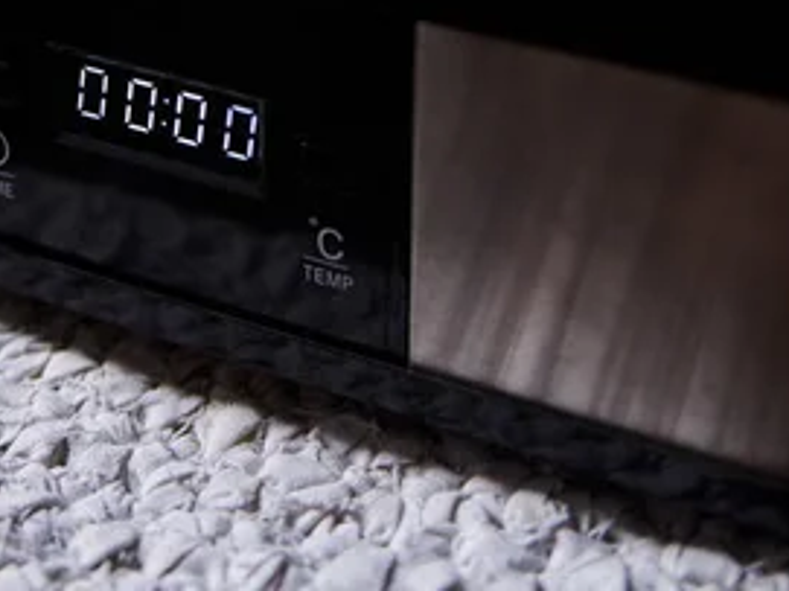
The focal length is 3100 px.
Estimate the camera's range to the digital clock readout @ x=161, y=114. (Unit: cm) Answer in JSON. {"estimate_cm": 56.5}
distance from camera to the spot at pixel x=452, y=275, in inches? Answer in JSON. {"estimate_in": 21.2}
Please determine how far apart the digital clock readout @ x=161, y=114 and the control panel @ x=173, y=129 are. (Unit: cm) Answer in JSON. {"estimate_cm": 0.4}
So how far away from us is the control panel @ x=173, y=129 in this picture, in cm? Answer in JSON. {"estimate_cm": 56.4}
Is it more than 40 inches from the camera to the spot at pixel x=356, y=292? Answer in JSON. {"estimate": false}
